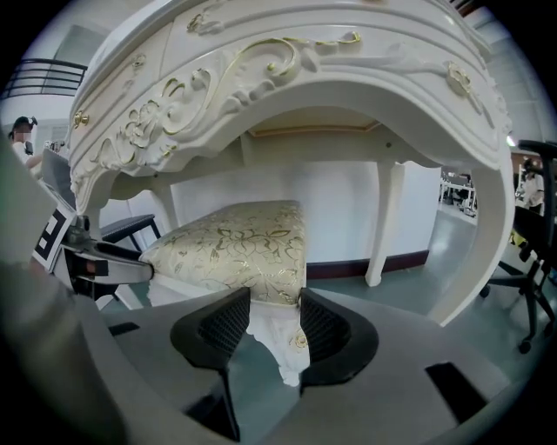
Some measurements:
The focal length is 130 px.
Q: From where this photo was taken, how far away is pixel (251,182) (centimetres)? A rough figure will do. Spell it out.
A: fifty centimetres
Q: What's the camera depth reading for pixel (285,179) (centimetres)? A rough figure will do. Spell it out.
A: forty-eight centimetres
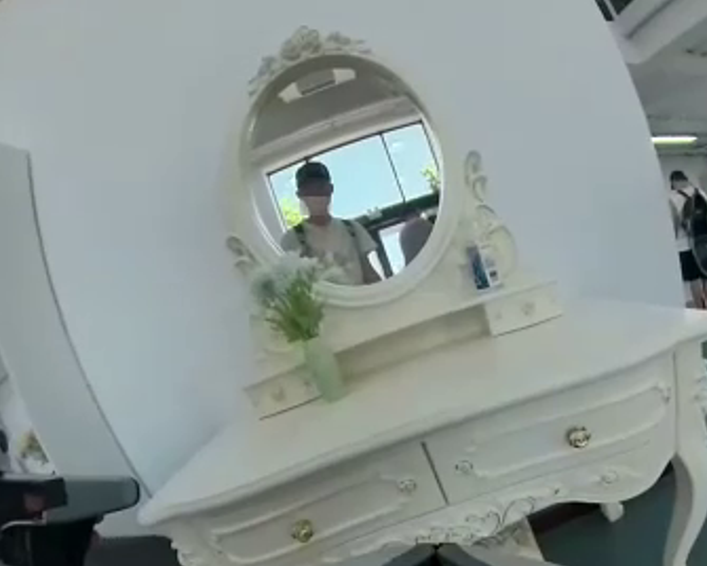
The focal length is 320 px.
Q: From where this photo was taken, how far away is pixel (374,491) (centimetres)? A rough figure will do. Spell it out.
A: thirty-six centimetres
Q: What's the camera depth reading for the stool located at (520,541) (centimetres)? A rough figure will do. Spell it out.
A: thirty-eight centimetres
